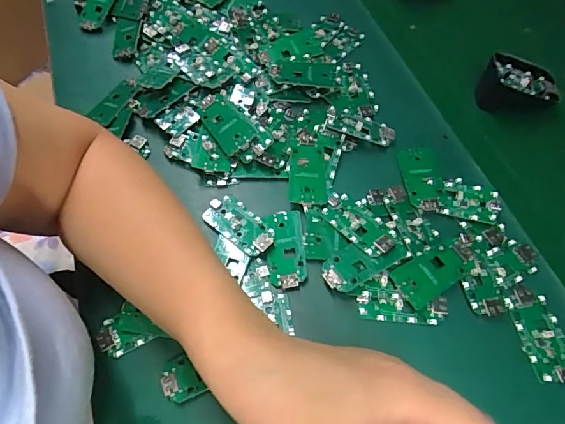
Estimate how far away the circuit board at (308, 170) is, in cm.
34.1
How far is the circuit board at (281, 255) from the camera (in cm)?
31.8
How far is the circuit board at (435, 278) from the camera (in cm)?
30.1
